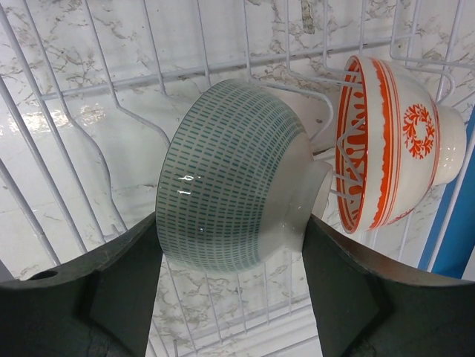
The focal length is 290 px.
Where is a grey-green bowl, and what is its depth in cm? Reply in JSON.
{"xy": [230, 178], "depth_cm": 11.9}
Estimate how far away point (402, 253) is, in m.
0.402
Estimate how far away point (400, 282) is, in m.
0.061
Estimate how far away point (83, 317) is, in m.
0.069
